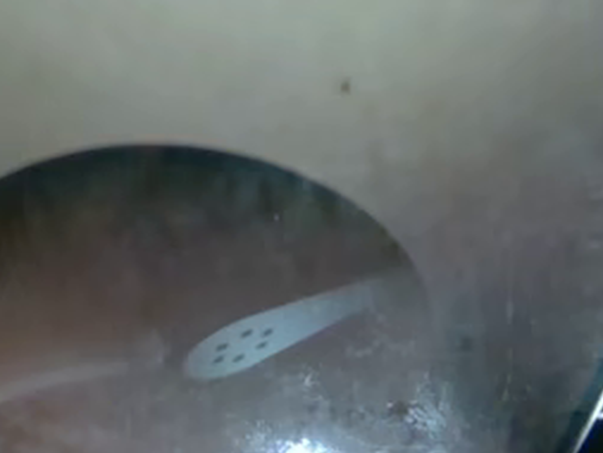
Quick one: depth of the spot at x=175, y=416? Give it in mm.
Depth: 69 mm.

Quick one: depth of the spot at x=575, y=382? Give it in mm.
Depth: 70 mm.

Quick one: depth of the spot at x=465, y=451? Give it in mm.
Depth: 73 mm.

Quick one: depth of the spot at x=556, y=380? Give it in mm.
Depth: 70 mm.

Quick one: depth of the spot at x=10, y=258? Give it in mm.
Depth: 59 mm.

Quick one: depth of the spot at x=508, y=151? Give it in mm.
Depth: 59 mm.

